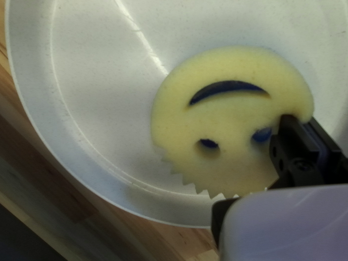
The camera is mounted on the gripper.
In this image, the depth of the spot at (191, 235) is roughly 25.6 centimeters.
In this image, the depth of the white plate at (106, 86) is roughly 20.0 centimeters.
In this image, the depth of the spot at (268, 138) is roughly 15.7 centimeters.
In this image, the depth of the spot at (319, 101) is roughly 18.2 centimeters.
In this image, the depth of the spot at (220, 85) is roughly 15.3 centimeters.
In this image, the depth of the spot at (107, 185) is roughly 22.2 centimeters.
